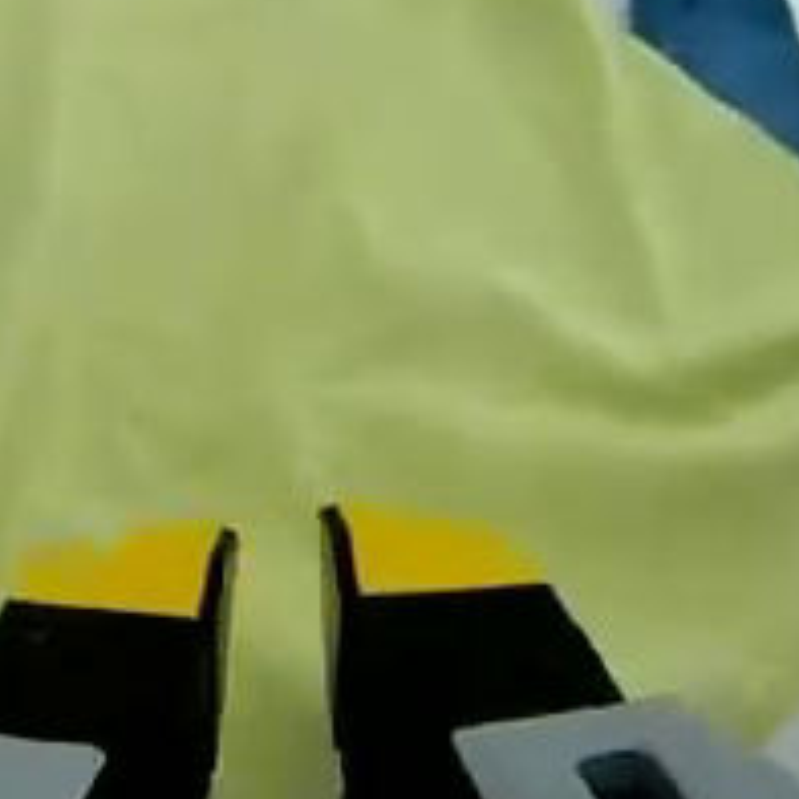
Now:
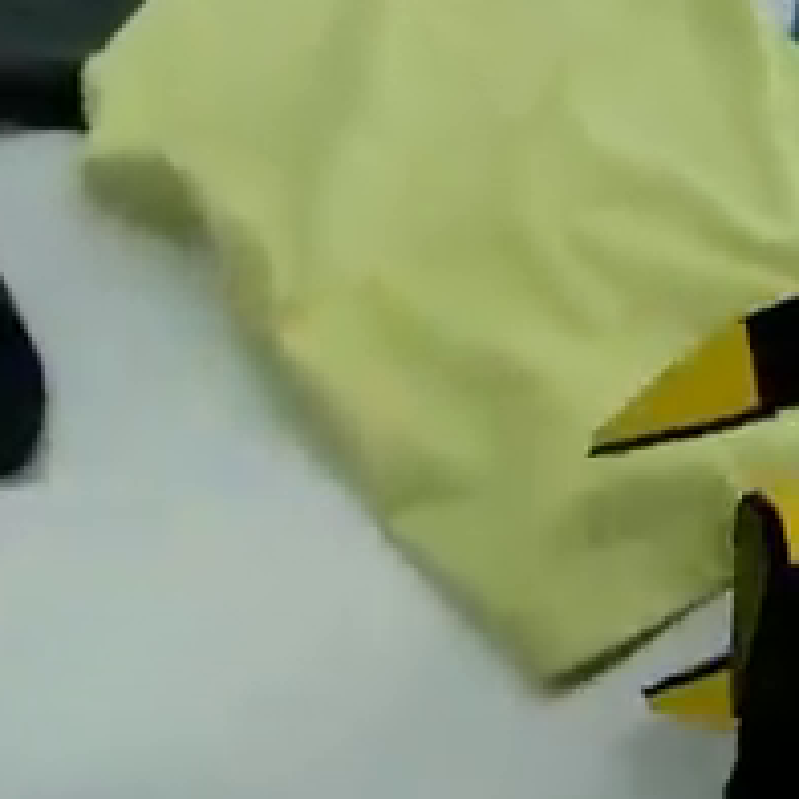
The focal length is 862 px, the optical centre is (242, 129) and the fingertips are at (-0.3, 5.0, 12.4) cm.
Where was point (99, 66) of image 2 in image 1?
out of view
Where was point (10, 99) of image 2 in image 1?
out of view
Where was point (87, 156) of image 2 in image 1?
out of view
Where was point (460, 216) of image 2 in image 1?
[171, 402]
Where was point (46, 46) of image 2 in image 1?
out of view
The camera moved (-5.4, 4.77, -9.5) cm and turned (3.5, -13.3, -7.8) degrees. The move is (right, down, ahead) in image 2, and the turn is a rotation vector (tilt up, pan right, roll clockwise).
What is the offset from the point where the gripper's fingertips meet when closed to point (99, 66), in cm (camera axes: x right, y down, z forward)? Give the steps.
Same point in image 1: out of view, so can't triangulate
Estimated depth ≈ 33.5 cm
Right of the camera = (x − centre x) × depth ÷ focal length = (99 − 242) × 33.5 ÷ 862 = -5.6 cm
Down from the camera = (y − centre y) × depth ÷ focal length = (66 − 129) × 33.5 ÷ 862 = -2.4 cm
From the fingertips = (right, down, depth) − fingertips = (-5.6, -2.4, 33.5) − (-0.3, 5.0, 12.4) = (-5.3, -7.4, 21.1) cm
Would closing now pinch that exact spot? no
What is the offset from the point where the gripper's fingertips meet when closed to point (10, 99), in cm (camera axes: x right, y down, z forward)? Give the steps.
Same point in image 1: out of view, so can't triangulate
Estimated depth ≈ 33.1 cm
Right of the camera ≈ -9.2 cm
Down from the camera ≈ -1.2 cm
From the fingertips = (right, down, depth) − fingertips = (-9.2, -1.2, 33.1) − (-0.3, 5.0, 12.4) = (-8.9, -6.2, 20.7) cm
Would closing now pinch that exact spot? no
